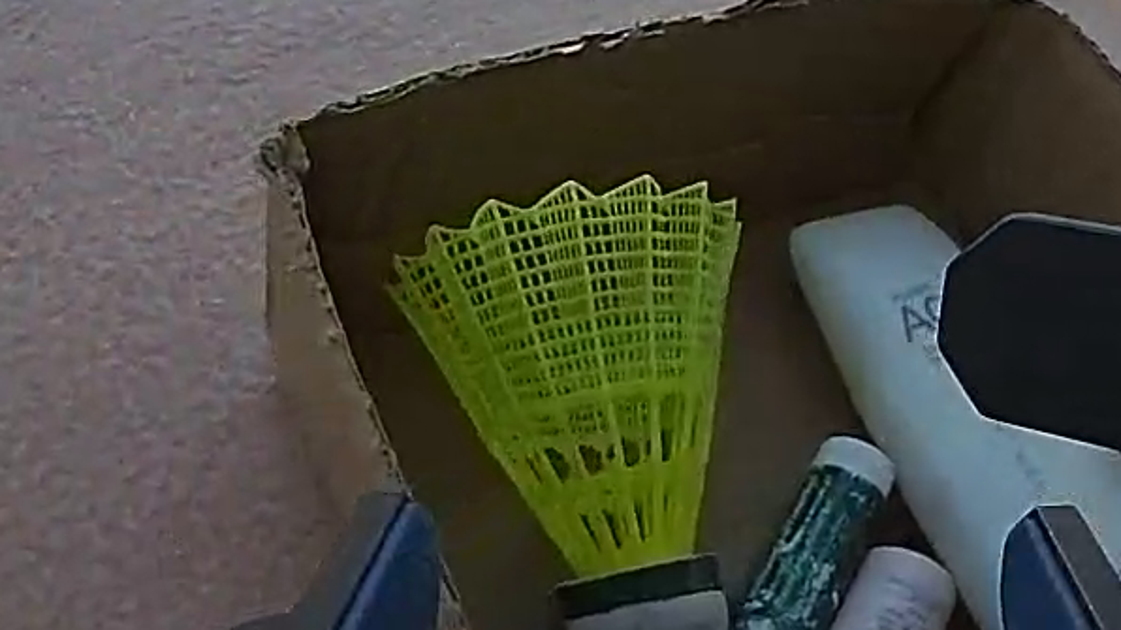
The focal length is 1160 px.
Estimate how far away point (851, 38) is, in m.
0.233
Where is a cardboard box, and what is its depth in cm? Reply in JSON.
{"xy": [960, 104], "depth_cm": 26.6}
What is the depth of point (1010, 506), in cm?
20.2
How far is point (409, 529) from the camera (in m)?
0.109
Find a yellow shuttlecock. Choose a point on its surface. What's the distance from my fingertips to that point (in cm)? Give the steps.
Where the fingertips would meet: pixel (720, 515), depth ~ 13.1 cm
Yellow shuttlecock: pixel (574, 316), depth ~ 17.7 cm
Forward = object depth - fingertip depth = 17.7 - 13.1 = 4.6 cm
Right of the fingertips ~ -2.3 cm
Down from the fingertips ~ -1.9 cm
Straight-line distance = sqrt(forward**2 + right**2 + down**2) = sqrt(4.6**2 + (-2.3)**2 + (-1.9)**2) = 5.5 cm
